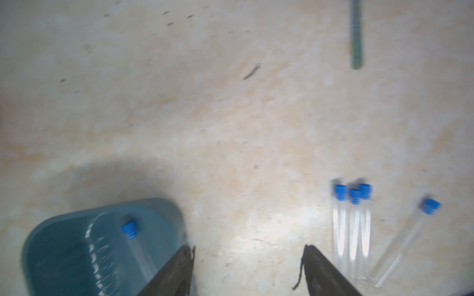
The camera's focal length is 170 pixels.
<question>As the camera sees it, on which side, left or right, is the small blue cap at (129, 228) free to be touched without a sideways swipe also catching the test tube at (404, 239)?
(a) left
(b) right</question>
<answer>(a)</answer>
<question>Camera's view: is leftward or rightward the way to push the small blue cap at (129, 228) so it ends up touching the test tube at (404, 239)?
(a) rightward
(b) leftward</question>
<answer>(a)</answer>
